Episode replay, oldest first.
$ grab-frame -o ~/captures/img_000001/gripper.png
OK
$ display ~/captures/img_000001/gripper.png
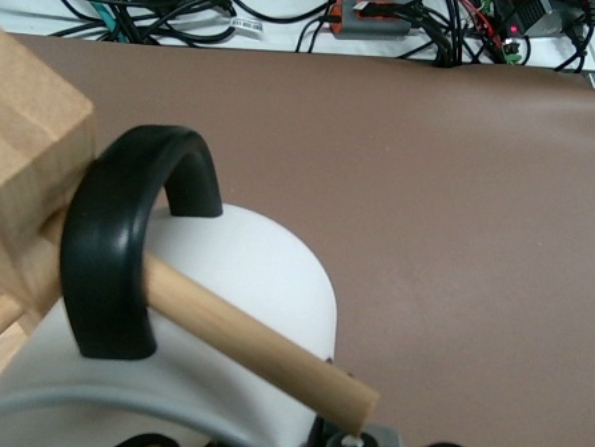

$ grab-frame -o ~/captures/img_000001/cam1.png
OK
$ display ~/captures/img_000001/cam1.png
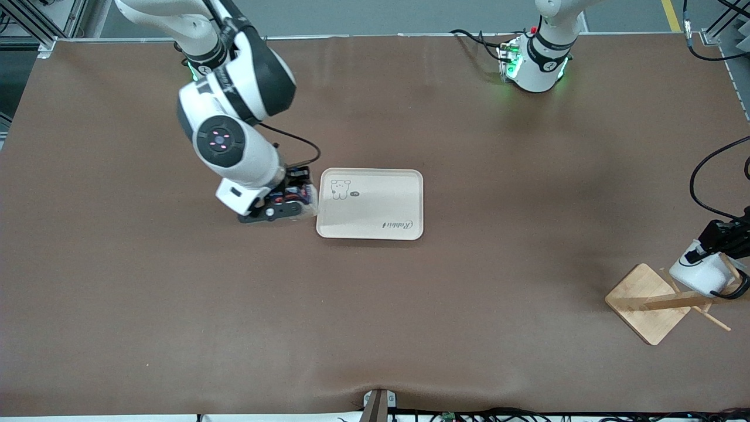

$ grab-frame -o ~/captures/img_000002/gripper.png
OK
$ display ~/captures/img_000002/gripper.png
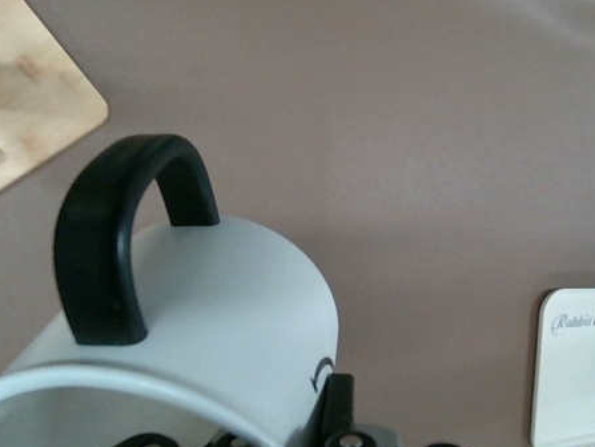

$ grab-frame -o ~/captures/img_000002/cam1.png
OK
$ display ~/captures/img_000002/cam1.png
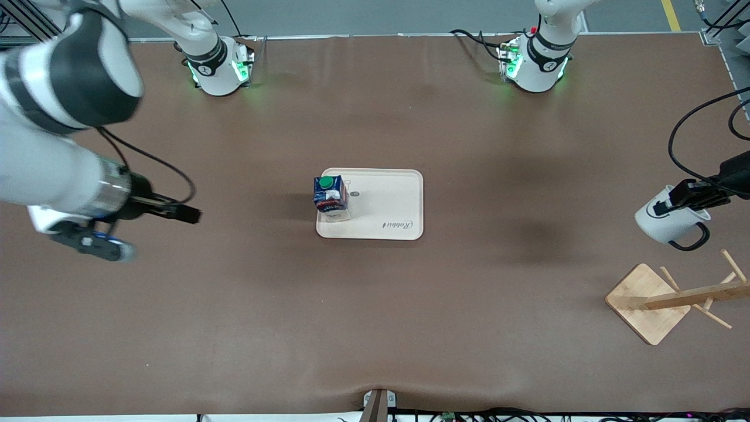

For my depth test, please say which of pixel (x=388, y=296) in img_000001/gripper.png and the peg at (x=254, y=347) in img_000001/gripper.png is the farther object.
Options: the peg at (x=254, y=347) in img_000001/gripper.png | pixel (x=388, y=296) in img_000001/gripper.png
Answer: pixel (x=388, y=296) in img_000001/gripper.png
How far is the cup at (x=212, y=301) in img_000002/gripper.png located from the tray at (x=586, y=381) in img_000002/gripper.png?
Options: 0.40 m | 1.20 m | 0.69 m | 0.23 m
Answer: 0.69 m
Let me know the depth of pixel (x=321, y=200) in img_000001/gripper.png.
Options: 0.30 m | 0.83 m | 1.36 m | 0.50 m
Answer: 0.50 m
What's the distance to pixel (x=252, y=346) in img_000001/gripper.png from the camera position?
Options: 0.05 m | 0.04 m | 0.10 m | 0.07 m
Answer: 0.10 m
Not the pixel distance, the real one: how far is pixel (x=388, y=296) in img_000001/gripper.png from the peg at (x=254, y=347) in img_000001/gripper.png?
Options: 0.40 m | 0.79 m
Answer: 0.40 m
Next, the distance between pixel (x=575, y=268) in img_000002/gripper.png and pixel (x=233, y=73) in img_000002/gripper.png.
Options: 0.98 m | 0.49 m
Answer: 0.49 m
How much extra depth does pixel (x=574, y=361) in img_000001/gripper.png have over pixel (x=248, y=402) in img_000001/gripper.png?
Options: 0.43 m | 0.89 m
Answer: 0.43 m
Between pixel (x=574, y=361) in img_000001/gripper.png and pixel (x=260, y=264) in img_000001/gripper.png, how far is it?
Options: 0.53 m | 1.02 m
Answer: 0.53 m
